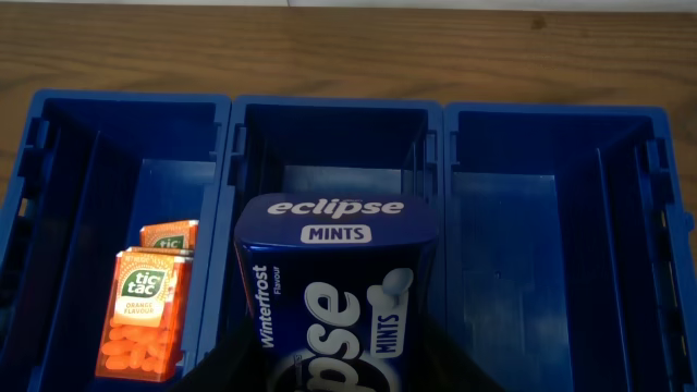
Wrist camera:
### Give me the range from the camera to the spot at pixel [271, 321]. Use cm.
6.8cm.

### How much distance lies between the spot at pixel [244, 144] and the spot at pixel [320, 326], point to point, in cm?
11.8cm.

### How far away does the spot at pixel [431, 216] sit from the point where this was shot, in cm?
6.9cm.

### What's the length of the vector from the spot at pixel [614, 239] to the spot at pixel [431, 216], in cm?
16.0cm.

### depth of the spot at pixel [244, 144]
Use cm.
16.5cm.

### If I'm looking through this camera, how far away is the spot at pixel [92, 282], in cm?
19.6cm.

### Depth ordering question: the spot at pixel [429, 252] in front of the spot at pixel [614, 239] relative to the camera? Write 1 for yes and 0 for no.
1

